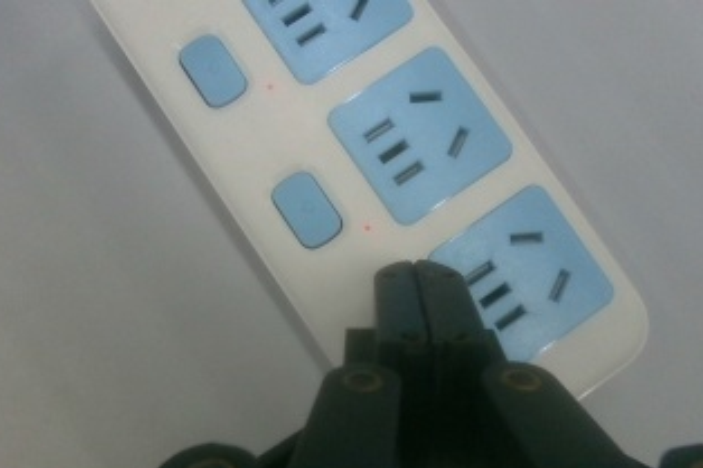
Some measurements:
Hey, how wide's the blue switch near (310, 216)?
0.4 inches.
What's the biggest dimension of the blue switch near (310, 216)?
0.7 inches.
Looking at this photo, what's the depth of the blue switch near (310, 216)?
4.6 inches.
